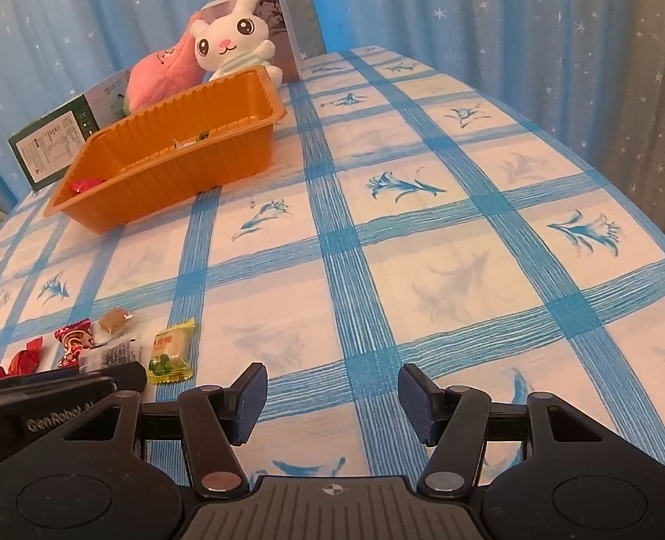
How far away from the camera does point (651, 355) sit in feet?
0.491

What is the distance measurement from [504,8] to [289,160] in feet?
2.102

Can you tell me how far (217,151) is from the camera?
33.3 centimetres

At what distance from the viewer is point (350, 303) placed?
0.228 m

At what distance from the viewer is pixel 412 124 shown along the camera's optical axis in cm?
38.8

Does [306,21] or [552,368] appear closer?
[552,368]

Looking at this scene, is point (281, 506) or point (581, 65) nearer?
point (281, 506)

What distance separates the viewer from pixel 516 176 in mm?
287

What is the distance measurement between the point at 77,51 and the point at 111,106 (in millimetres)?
394

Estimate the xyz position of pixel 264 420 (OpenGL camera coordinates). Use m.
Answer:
(-0.035, -0.077, -0.183)

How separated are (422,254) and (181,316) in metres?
0.169

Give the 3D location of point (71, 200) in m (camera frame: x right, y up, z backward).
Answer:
(-0.255, 0.070, -0.306)

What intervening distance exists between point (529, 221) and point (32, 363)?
403 millimetres

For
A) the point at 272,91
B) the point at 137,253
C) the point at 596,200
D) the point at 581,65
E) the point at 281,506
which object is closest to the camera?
the point at 281,506

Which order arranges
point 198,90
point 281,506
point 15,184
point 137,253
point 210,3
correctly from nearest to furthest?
point 281,506 < point 137,253 < point 198,90 < point 210,3 < point 15,184

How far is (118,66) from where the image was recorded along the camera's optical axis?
78.8 centimetres

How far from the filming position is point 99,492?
4.6 centimetres

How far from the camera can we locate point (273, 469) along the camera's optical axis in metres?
0.161

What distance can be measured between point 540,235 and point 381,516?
23.7cm

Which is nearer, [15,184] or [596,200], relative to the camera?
[596,200]

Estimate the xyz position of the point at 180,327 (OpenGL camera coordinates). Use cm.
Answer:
(-10.0, -3.7, -23.6)

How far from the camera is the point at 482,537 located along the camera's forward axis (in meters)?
0.042
